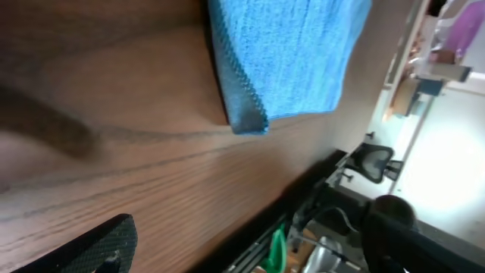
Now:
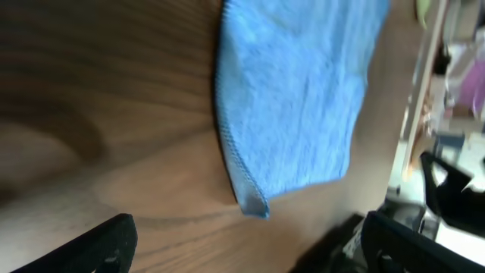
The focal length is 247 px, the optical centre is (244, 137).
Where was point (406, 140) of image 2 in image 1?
[390, 83]
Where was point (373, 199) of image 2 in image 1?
[354, 138]
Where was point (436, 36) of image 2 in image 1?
out of view
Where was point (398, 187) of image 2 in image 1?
[371, 132]
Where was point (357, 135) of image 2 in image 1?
[351, 67]
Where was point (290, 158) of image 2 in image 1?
[286, 80]
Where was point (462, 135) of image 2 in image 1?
[440, 82]
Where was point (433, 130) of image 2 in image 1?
[417, 74]
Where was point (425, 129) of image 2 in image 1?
[410, 72]
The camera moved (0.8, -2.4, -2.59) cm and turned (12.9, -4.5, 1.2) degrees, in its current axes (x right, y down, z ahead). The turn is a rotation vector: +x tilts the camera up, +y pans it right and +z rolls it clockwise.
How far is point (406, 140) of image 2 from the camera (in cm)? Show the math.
In image 1: (390, 83)
Lens distortion: small
Without the rotation = (390, 83) rotated by (-12.9, 4.5, -1.2) degrees = (413, 135)
Disparity in x = 413 - 406 = 7 px, too small to triangulate
Depth by eye ~ 105.7 cm
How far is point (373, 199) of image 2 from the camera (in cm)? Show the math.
In image 1: (354, 138)
Lens distortion: small
Without the rotation = (354, 138) rotated by (-12.9, 4.5, -1.2) degrees = (382, 193)
Disparity in x = 382 - 373 = 9 px, too small to triangulate
Depth by eye ~ 67.9 cm
